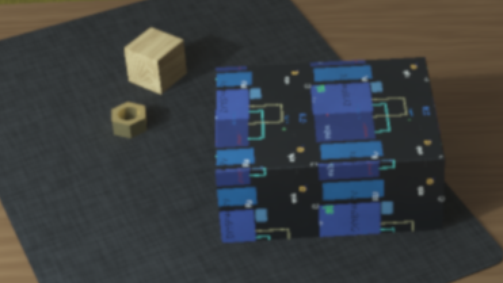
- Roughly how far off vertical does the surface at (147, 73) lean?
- about 0°
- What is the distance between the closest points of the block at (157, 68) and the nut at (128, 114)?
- about 3.3 centimetres
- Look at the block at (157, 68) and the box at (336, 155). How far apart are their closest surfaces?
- about 7.7 centimetres
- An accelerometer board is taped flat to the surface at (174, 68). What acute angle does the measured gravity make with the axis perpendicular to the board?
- about 90°
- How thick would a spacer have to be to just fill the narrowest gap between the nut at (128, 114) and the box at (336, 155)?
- about 6.0 centimetres
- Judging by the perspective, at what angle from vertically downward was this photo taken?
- about 50°
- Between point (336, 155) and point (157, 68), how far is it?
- about 21.9 centimetres
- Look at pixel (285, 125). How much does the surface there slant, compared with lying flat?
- about 0°
